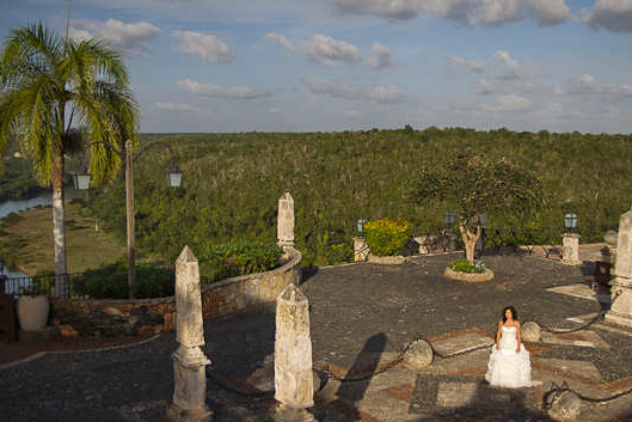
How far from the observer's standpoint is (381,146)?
4926 centimetres

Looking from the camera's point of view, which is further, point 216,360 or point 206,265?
point 206,265

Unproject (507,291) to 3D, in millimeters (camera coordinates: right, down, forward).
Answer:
(4872, 2040, 14841)

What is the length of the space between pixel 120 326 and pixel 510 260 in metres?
12.7

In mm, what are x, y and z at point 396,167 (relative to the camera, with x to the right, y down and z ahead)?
(6066, -3253, 44190)

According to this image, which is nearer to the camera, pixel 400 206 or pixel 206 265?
pixel 206 265

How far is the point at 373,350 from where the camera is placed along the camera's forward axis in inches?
408

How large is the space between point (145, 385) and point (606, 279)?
10.9m

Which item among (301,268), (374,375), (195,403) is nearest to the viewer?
(195,403)

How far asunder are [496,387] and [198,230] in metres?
37.3

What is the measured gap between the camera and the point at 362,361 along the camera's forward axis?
384 inches

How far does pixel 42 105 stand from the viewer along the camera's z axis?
41.7 ft

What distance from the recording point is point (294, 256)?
15.5m

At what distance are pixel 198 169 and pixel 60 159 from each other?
4295 cm

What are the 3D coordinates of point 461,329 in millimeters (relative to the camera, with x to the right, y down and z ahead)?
(2904, 2356, 11611)

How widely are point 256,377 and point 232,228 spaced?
1277 inches

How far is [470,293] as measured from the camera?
14.6 m

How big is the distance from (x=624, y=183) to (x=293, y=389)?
4459 centimetres

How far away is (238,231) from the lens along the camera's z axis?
131 ft

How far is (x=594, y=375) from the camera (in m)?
8.94

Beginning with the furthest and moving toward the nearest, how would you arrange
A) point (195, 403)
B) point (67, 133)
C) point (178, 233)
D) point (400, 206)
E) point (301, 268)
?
point (178, 233) > point (400, 206) > point (301, 268) > point (67, 133) > point (195, 403)

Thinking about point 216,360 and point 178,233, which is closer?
point 216,360

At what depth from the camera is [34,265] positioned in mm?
44850
